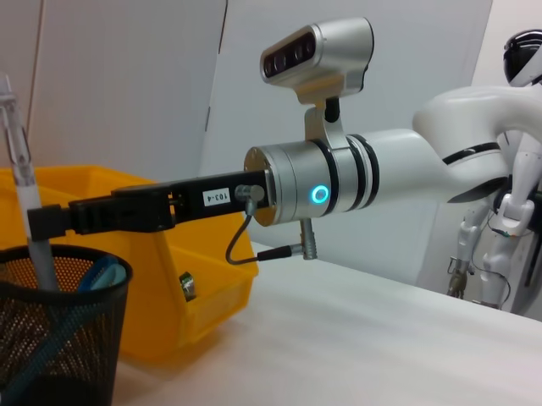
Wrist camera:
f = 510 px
> I need to know if the spot at pixel (176, 364) is closer than 60 centimeters to the camera. Return a boolean.
True
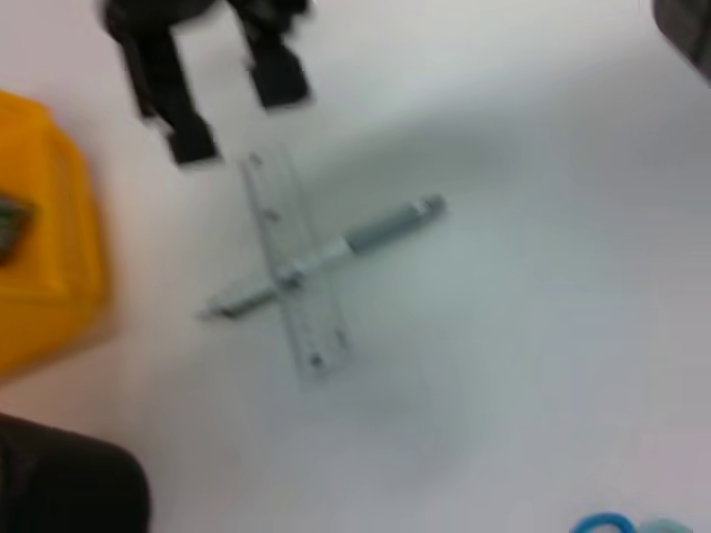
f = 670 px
> I need to know if the spot at pixel (562, 122) is closer than 20 centimeters to the camera. Return a boolean.
False
